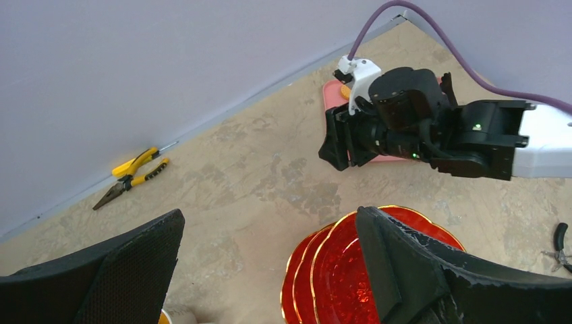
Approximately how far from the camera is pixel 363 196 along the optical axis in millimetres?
571

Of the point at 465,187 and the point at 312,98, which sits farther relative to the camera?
the point at 312,98

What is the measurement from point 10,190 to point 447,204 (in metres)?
0.790

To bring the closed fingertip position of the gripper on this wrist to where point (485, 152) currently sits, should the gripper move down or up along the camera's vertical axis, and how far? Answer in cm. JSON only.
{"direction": "up", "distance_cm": 3.7}

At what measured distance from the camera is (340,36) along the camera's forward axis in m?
0.746

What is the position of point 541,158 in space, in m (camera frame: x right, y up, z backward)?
(0.241, 0.006, -0.275)

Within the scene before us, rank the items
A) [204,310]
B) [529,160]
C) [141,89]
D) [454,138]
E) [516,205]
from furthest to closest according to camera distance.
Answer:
[516,205] → [141,89] → [204,310] → [454,138] → [529,160]

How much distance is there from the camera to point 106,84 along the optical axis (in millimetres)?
466

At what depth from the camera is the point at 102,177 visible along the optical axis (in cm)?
58.6

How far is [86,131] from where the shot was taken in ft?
1.650

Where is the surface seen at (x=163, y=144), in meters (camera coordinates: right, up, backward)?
(-0.274, 0.043, -0.624)

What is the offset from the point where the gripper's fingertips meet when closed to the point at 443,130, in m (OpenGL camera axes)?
(0.183, 0.064, -0.181)

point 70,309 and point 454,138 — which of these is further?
point 454,138

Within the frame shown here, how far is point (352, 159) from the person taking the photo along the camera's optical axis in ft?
1.458

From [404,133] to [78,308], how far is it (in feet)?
1.165

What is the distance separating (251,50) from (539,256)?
0.675 metres

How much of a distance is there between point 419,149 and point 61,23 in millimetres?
484

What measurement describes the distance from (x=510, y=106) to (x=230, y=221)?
0.455 meters

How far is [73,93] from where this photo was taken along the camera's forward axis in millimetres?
444

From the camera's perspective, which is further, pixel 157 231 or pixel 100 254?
pixel 157 231

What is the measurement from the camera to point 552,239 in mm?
536

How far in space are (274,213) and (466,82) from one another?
1.871ft

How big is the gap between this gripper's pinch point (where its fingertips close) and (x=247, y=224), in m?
0.412

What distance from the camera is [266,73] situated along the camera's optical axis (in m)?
0.673

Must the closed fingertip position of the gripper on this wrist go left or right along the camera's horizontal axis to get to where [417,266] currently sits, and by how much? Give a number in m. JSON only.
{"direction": "right", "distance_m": 0.046}

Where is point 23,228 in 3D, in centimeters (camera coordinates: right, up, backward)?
(-49.9, -11.9, -53.7)

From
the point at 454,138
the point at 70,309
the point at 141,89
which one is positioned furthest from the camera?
the point at 141,89
